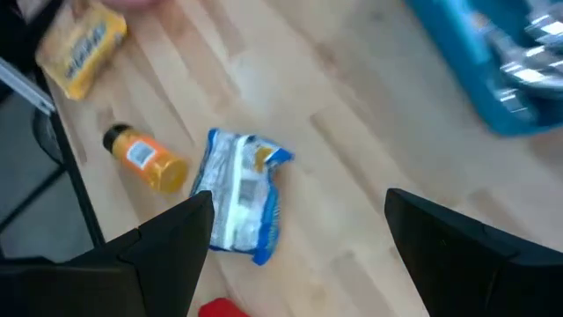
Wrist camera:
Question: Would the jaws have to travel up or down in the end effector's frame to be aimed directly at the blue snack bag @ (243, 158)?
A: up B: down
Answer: B

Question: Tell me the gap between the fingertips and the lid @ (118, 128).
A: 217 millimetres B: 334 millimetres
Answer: B

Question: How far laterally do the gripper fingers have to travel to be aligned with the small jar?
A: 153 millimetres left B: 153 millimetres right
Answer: A

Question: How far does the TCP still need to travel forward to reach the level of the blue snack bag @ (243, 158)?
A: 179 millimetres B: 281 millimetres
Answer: A

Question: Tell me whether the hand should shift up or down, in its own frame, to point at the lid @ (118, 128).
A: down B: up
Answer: A

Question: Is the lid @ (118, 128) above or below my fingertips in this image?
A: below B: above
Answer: B

